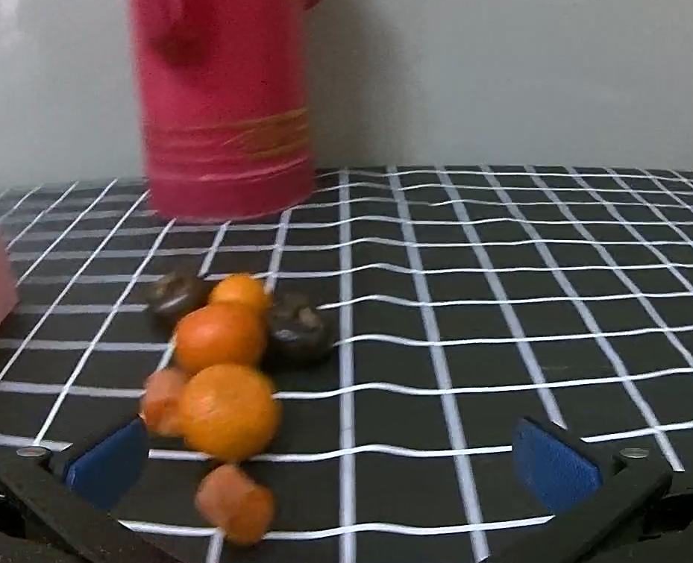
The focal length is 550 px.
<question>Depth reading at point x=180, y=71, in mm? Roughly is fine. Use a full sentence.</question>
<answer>The estimated depth of point x=180, y=71 from the camera is 375 mm.</answer>
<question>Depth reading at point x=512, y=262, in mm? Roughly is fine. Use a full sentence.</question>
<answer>The estimated depth of point x=512, y=262 from the camera is 364 mm.</answer>
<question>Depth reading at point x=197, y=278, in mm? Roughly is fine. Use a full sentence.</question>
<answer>The estimated depth of point x=197, y=278 from the camera is 301 mm.</answer>
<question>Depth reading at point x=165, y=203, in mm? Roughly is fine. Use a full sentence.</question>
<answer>The estimated depth of point x=165, y=203 from the camera is 438 mm.</answer>
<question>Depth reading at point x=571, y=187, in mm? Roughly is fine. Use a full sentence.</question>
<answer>The estimated depth of point x=571, y=187 from the camera is 494 mm.</answer>
